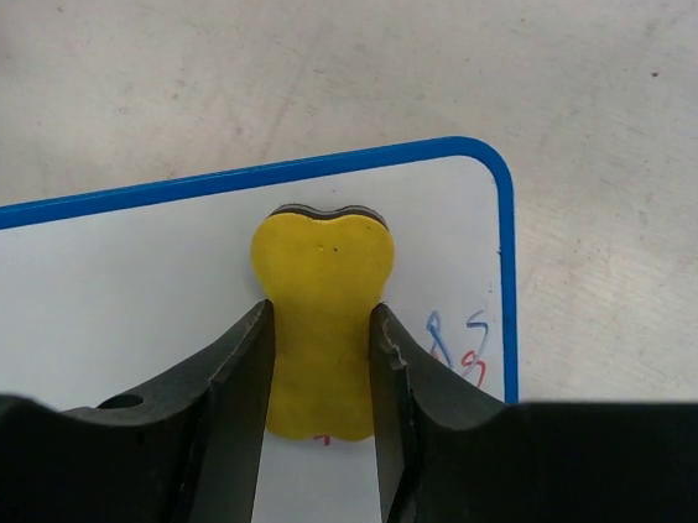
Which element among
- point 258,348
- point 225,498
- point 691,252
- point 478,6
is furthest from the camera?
point 478,6

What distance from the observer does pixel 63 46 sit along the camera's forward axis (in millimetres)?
279

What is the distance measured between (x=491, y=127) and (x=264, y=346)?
0.167 m

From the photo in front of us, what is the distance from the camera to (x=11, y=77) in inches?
11.22

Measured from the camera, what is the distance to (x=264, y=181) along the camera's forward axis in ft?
0.477

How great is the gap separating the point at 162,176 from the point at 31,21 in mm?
131

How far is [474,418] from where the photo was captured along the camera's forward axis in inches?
2.67

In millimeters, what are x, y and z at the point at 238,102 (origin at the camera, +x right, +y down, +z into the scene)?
(-59, -85, 257)

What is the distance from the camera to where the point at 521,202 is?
0.228 meters

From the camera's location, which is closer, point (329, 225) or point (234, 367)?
point (234, 367)

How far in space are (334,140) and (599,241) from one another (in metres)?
0.135

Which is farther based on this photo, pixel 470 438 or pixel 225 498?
pixel 225 498

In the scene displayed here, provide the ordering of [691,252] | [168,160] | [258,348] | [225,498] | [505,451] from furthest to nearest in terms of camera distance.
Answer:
[168,160], [691,252], [258,348], [225,498], [505,451]

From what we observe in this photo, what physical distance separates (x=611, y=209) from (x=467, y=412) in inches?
7.34

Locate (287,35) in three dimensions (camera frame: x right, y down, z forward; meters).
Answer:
(-0.032, -0.119, 0.252)

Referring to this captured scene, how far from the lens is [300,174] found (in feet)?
0.478

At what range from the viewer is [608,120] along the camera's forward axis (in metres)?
0.222

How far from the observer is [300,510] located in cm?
18.4

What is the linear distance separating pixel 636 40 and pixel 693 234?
92 mm

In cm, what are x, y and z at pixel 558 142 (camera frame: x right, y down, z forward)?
(9.8, -5.5, 22.5)

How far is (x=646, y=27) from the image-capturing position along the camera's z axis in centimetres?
22.0

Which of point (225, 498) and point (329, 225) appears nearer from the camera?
point (225, 498)

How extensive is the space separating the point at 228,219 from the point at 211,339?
4.0 cm
